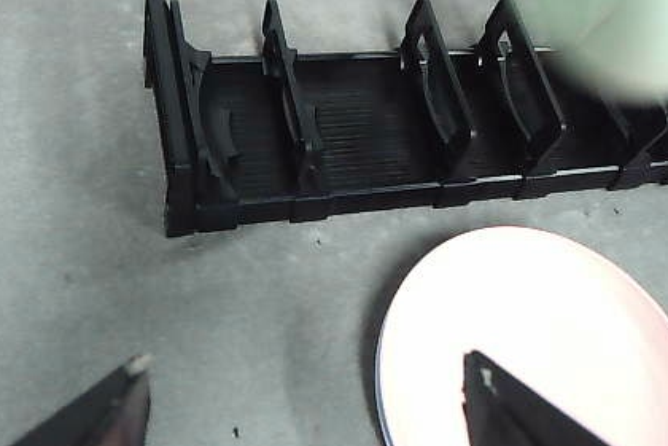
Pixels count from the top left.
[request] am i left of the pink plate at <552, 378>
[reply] yes
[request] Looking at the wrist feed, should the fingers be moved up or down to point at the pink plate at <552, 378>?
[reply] Needs to go down.
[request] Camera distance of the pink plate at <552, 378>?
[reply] Approximately 42.8 cm.
